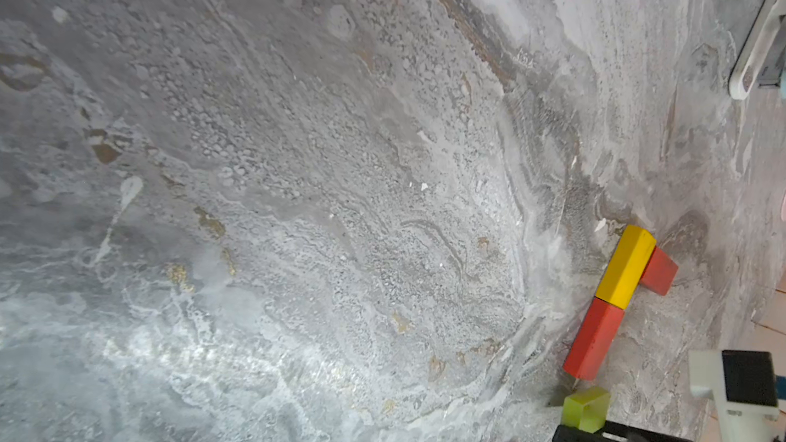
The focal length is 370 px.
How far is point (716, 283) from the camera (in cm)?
45.2
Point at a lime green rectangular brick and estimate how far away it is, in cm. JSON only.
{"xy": [586, 408], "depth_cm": 29.0}
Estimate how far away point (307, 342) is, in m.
0.163
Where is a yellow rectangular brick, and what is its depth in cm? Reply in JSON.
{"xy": [626, 273], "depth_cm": 28.4}
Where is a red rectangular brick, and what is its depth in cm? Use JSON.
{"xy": [594, 339], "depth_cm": 28.6}
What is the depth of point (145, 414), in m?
0.135
